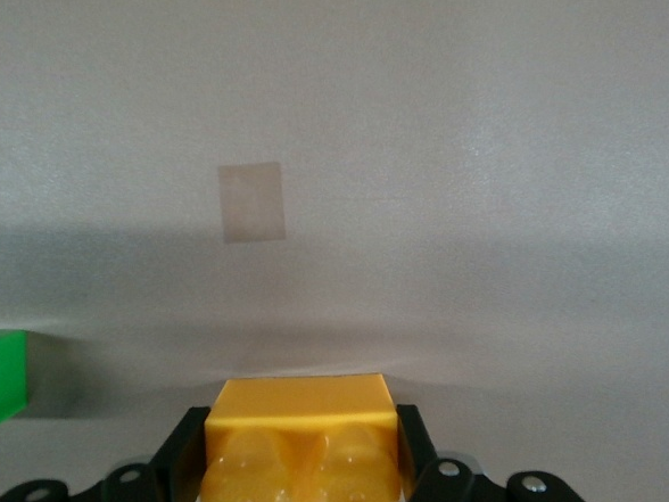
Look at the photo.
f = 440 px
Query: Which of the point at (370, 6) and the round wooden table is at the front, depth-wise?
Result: not in view
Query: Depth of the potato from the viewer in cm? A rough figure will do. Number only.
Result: not found
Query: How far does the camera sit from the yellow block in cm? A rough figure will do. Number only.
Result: 14
